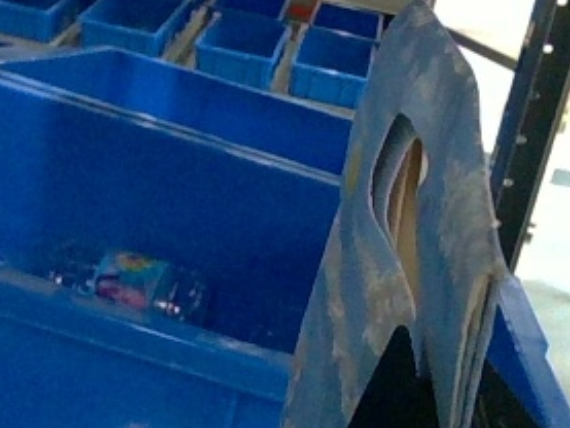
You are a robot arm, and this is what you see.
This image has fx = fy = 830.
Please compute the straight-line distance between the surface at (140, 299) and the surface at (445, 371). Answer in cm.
55.9
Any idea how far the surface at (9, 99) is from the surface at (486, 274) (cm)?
63.7
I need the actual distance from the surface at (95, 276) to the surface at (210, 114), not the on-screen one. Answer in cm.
35.3
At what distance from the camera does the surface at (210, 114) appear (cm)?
94.8
